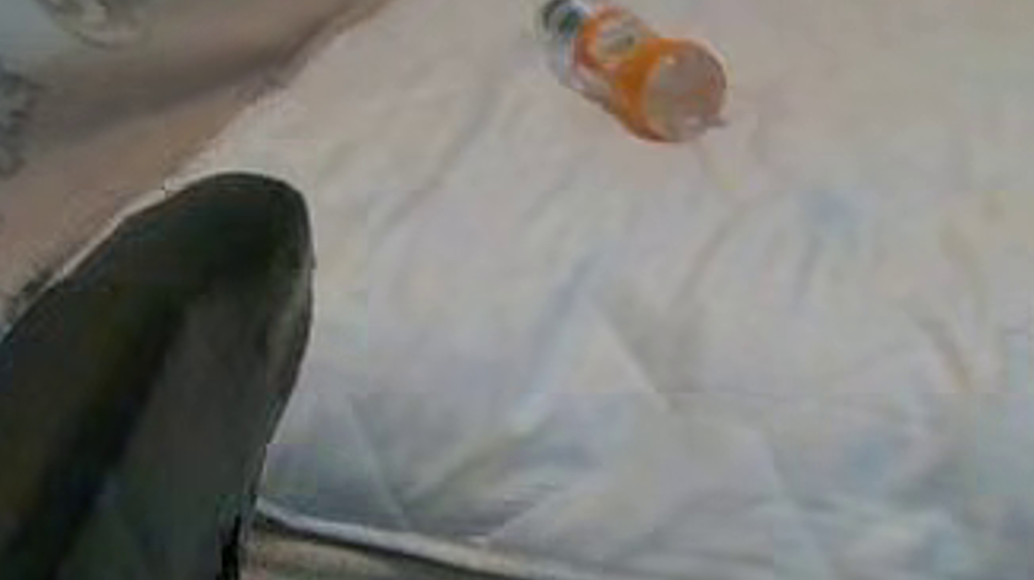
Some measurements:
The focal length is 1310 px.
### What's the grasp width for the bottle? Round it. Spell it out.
five centimetres

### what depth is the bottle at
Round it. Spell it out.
seventy-three centimetres

